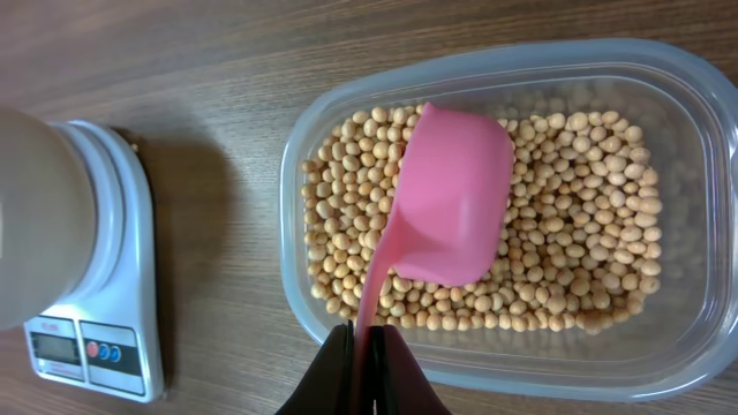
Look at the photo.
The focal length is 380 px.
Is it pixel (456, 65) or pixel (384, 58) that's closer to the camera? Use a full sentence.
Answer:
For pixel (456, 65) versus pixel (384, 58), closer to the camera is pixel (456, 65).
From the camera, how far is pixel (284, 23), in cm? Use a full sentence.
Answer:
Looking through the camera, pixel (284, 23) is about 24.6 cm away.
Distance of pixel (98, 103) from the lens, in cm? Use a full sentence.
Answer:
Looking through the camera, pixel (98, 103) is about 31.9 cm away.
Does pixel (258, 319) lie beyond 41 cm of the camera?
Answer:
no
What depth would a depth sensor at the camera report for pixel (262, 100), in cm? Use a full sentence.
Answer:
Relative to the camera, pixel (262, 100) sits at a depth of 25.3 cm.
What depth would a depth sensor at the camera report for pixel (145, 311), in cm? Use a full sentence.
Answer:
Judging by eye, pixel (145, 311) is 27.5 cm from the camera.
